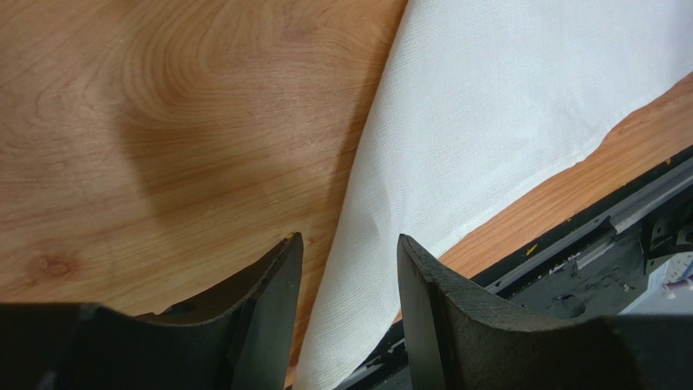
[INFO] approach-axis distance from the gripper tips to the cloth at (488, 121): 8 centimetres
